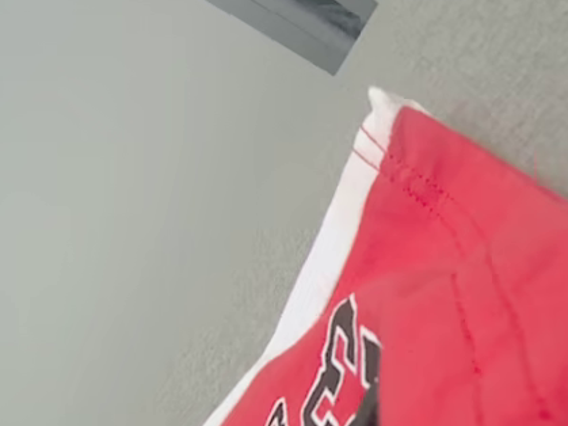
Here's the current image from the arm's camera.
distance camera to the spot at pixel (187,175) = 67cm.
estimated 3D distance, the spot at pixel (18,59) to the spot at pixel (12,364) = 32cm.
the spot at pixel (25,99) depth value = 63cm.
